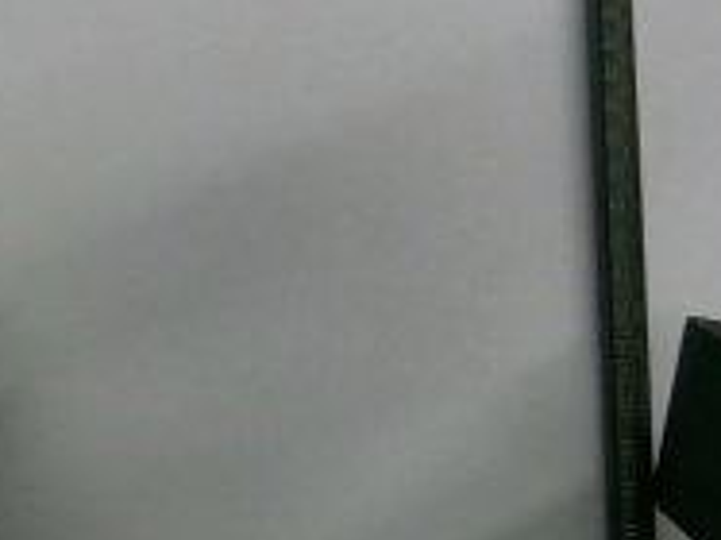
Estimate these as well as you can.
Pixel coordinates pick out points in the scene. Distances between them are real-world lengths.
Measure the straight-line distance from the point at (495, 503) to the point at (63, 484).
5.4cm
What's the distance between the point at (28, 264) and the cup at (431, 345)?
Not found
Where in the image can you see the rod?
(622, 318)
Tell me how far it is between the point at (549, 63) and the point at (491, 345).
4.4cm
